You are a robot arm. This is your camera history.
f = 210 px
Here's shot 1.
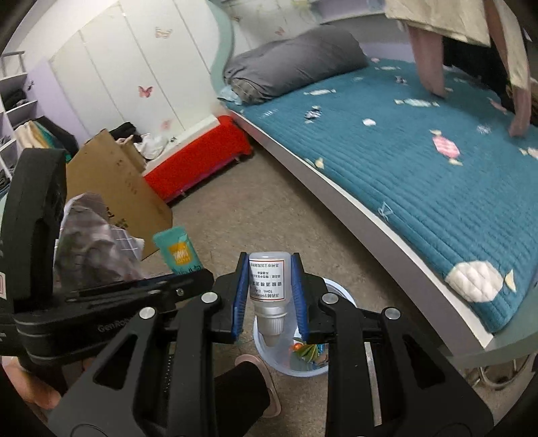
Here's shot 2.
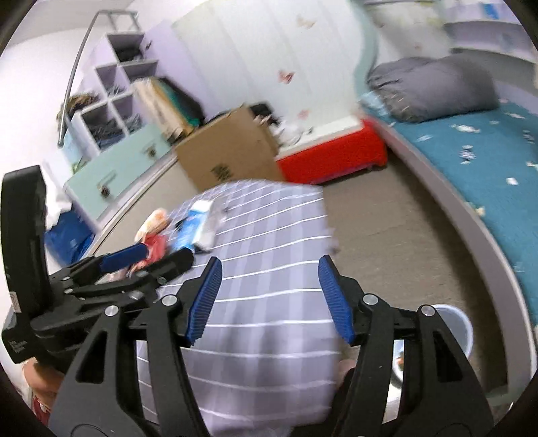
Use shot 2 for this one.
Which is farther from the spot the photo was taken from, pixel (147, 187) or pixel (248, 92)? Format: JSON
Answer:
{"answer": "pixel (248, 92)"}
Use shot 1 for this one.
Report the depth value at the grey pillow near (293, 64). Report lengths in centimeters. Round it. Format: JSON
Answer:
{"answer_cm": 94}
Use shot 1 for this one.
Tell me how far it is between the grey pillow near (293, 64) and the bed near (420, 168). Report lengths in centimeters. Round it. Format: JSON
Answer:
{"answer_cm": 94}
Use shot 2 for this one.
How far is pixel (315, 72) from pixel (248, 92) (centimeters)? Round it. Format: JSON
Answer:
{"answer_cm": 56}
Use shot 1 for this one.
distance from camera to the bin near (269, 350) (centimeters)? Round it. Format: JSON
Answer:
{"answer_cm": 41}
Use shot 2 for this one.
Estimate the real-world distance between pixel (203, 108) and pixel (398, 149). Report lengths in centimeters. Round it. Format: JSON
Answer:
{"answer_cm": 147}
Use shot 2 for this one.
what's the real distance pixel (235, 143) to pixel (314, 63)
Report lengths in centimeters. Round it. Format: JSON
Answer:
{"answer_cm": 97}
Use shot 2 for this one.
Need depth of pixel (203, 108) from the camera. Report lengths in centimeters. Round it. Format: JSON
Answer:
{"answer_cm": 152}
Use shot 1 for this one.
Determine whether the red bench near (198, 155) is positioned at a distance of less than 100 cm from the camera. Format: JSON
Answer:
{"answer": false}
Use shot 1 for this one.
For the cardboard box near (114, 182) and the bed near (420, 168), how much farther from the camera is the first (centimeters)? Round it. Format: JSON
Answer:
{"answer_cm": 56}
